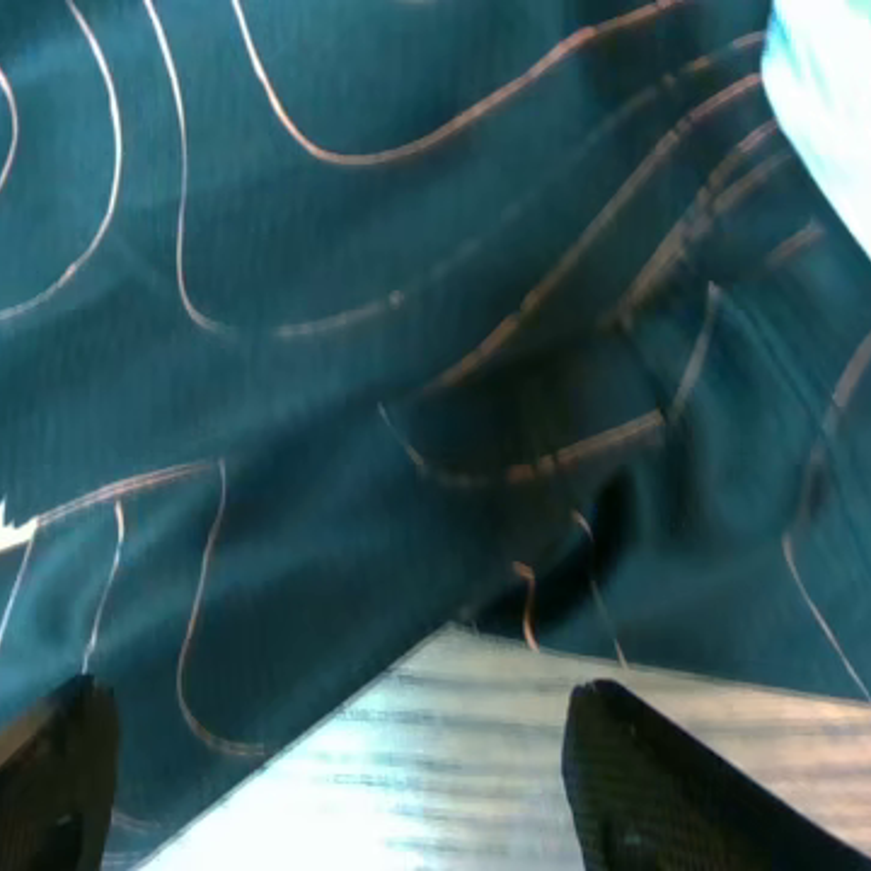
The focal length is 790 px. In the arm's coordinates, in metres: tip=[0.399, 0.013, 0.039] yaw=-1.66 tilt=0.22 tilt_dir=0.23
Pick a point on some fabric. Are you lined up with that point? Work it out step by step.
Fabric: at (381, 310)
Spot straight below the gripper: (357, 576)
Offset right in the picture ≈ 0.004 m
Offset up in the picture ≈ 0.047 m
Picture right, in the arm's axes = (cos(yaw), sin(yaw)) = (cos(-1.66), sin(-1.66)) = (-0.089, -0.996)
Picture up, in the arm's axes = (-sin(yaw), cos(yaw)) = (0.996, -0.089)
Move = offset right * picture right + offset up * picture up = 0.004 * (-0.089, -0.996) + 0.047 * (0.996, -0.089) = (0.046, -0.008) m
Target = tip + move = (0.399, 0.013) + (0.046, -0.008) = (0.445, 0.005) m
Length of the move = sqrt(0.046^2 + (-0.008)^2) = 0.047 m
Lined up (within 0.02 m)? 0.047 >= 0.02, so no
